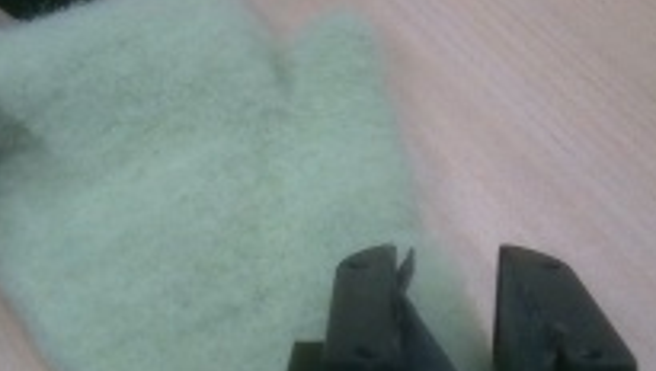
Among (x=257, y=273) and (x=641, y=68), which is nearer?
(x=257, y=273)

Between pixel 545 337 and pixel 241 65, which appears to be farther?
pixel 241 65

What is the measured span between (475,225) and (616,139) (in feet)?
0.11

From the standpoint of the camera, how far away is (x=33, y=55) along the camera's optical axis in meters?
0.12

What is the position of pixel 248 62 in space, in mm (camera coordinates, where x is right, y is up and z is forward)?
(-14, 22, 131)

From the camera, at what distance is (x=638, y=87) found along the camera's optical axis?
13.9 cm

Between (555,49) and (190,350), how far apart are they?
97mm

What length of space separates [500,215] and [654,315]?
0.108ft

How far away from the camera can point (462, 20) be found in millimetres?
155

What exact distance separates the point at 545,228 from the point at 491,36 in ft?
0.15

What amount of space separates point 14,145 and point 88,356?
39 mm

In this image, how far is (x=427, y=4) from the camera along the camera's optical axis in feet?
0.52

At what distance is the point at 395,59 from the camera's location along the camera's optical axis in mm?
153

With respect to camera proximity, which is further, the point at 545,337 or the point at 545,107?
the point at 545,107

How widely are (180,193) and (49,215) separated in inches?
1.07

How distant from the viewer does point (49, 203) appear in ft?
0.41

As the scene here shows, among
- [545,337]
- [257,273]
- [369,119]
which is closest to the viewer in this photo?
[545,337]

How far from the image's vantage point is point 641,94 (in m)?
0.14

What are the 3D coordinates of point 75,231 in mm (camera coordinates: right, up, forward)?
(-40, -8, 114)

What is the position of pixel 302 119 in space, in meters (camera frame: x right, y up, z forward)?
(-0.004, 0.012, 0.129)

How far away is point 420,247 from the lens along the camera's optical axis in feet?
0.35

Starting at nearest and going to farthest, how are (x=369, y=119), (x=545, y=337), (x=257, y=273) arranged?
(x=545, y=337) → (x=257, y=273) → (x=369, y=119)

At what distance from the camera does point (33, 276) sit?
0.405 feet
